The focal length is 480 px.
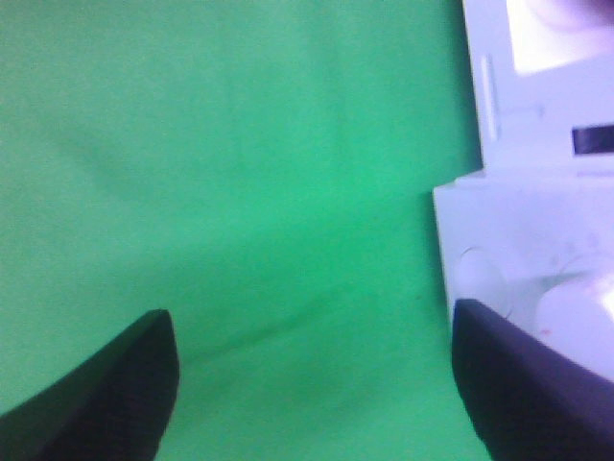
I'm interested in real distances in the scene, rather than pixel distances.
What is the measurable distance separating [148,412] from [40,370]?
0.096 metres

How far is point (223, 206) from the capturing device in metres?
0.206

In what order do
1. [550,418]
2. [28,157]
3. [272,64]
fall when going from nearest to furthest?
[550,418]
[28,157]
[272,64]

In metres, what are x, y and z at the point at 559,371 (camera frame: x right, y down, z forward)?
(0.047, 0.030, 0.091)

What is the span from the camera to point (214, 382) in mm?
213

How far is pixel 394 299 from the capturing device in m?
0.249

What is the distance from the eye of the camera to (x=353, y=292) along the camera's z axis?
0.781ft

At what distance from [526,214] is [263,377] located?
134mm

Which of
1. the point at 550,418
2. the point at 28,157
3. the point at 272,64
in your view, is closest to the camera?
the point at 550,418

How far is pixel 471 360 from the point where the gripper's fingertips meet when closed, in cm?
3.9

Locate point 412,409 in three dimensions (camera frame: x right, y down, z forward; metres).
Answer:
(0.056, 0.106, 0.261)

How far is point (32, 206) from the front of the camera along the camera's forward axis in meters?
0.176

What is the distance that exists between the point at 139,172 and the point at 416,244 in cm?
14.2

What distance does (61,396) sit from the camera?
0.075 meters

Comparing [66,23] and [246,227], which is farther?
[246,227]

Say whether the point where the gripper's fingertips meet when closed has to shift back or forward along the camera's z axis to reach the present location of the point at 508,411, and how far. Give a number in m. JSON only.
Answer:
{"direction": "back", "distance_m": 0.029}

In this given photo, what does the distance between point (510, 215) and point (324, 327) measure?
100 millimetres

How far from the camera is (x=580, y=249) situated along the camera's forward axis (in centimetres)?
16.7

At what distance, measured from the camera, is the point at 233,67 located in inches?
7.94

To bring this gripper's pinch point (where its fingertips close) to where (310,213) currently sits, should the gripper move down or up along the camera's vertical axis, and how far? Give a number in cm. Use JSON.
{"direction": "up", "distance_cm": 3.1}

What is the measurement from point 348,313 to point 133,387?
0.490ft

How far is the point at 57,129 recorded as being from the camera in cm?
17.7

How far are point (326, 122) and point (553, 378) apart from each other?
0.515ft

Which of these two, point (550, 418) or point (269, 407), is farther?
point (269, 407)

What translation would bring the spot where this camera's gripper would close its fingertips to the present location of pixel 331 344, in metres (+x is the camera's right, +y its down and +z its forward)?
(0.011, 0.033, 0.115)

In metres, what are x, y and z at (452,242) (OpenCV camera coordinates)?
(0.067, 0.014, 0.224)
